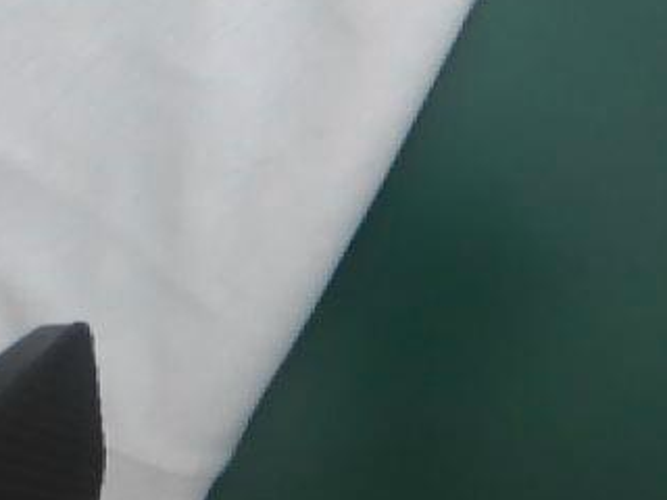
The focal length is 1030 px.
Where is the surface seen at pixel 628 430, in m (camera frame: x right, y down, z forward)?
(0.075, 0.045, 0.266)

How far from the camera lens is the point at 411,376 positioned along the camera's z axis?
267mm

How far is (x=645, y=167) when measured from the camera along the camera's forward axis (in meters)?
0.261

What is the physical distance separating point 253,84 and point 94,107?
0.041 meters

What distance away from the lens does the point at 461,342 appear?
266 mm

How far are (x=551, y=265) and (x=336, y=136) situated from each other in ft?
0.211

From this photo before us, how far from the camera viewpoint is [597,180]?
0.860ft

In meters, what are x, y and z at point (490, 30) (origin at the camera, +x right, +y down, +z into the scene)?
(0.041, -0.057, 0.261)

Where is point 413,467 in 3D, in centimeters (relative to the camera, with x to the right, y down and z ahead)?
(2.1, 5.5, 26.9)

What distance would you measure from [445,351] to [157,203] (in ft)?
0.271

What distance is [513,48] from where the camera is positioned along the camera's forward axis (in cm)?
26.1

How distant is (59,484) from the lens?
4.51 inches

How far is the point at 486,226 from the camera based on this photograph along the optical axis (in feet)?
0.866

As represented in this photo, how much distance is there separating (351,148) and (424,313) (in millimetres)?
46

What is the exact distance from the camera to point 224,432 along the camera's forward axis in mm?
270

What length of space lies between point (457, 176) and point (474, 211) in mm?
10

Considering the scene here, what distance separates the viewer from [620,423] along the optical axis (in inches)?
10.47

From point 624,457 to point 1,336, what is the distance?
0.160 m
